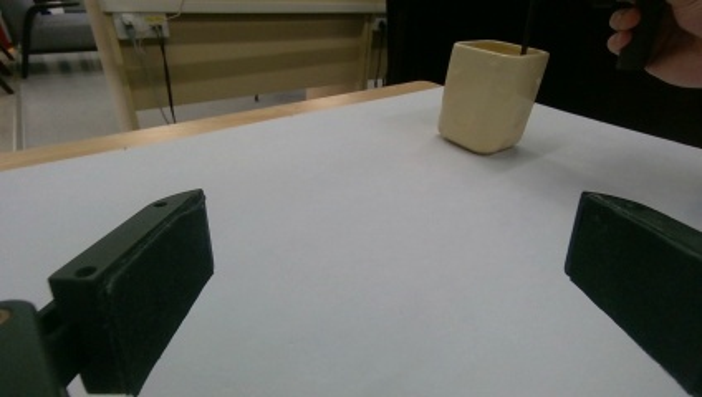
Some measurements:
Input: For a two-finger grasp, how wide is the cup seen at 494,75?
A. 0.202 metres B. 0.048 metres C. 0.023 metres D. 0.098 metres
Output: D.
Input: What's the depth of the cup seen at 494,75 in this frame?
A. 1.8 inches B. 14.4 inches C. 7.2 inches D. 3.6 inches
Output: B.
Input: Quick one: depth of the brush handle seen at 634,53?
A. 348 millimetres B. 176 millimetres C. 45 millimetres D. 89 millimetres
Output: A.
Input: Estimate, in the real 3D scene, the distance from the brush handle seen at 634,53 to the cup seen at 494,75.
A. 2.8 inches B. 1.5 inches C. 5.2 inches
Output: C.
